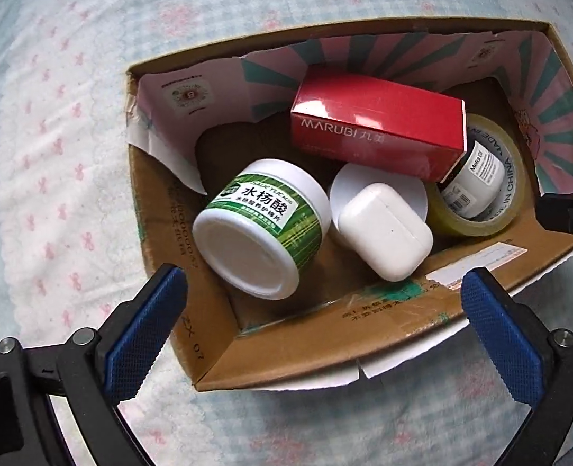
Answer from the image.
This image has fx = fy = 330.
camera-to-cardboard box at (x=325, y=344) distance - 16 cm
camera-to-bed at (x=61, y=116) distance - 25 cm
camera-to-green jar at (x=261, y=228) distance - 16 cm
camera-to-point (x=314, y=71) distance - 18 cm
